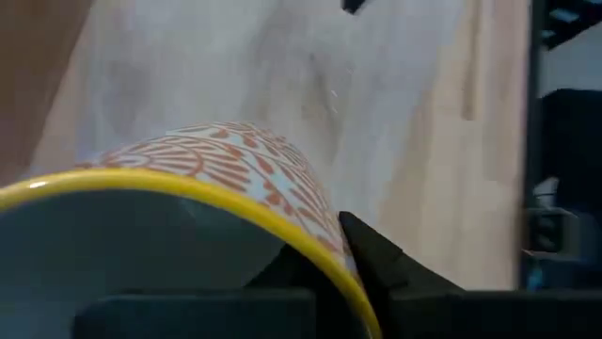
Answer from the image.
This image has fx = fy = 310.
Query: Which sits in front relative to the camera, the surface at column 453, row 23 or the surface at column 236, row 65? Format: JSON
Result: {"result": "surface at column 236, row 65"}
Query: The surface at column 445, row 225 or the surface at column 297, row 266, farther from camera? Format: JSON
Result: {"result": "surface at column 445, row 225"}
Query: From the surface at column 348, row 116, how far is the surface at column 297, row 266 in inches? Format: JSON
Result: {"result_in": 9.8}
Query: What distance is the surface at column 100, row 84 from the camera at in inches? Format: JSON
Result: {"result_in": 10.6}
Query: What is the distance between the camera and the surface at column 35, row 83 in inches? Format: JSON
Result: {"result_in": 10.2}
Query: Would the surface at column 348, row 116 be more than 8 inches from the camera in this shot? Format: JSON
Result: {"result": true}
